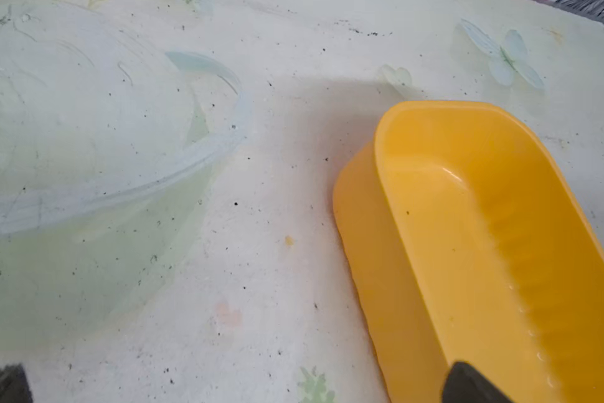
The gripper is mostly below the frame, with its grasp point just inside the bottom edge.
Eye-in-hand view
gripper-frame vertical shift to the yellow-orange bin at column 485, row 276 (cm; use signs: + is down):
12.7
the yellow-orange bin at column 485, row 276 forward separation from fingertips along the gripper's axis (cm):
17.7
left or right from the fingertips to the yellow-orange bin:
right
